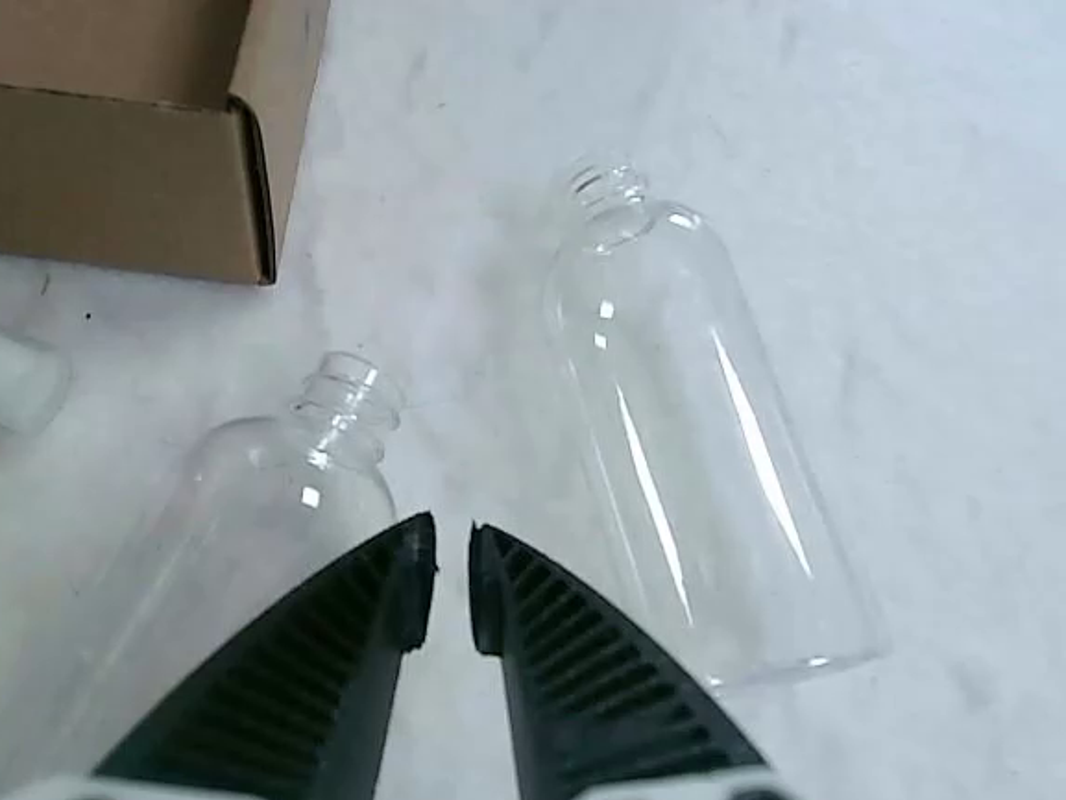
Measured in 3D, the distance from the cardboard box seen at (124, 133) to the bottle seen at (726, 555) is 146 mm.
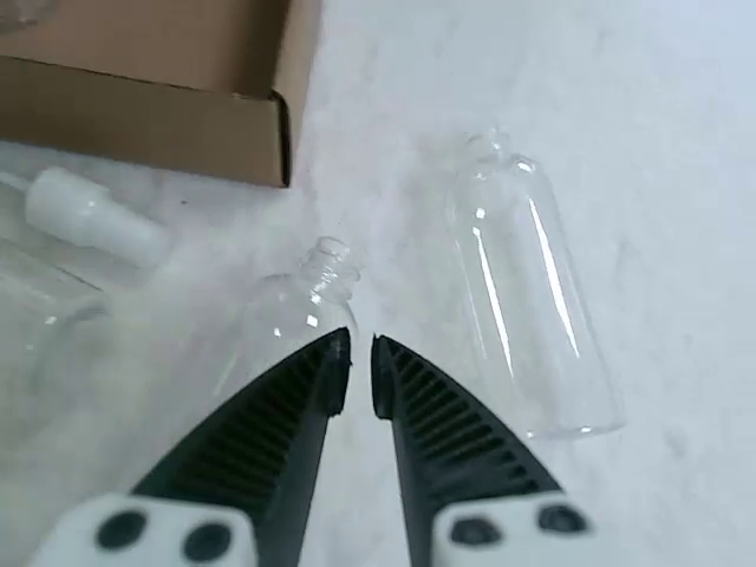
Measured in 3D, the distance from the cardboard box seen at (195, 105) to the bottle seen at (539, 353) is 141 mm.
